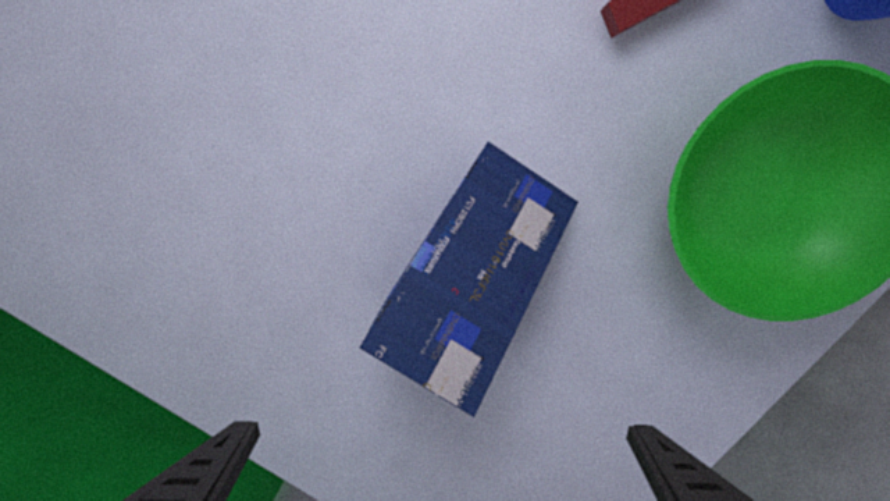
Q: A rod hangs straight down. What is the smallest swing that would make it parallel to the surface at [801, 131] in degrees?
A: 55 degrees
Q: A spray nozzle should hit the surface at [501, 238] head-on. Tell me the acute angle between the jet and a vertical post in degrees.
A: 31 degrees
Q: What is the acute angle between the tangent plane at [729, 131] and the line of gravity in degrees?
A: 52 degrees
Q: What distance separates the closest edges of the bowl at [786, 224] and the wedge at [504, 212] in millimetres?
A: 50 mm
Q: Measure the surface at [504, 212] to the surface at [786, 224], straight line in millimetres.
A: 177 mm
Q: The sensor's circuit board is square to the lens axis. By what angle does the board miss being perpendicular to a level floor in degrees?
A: 78 degrees
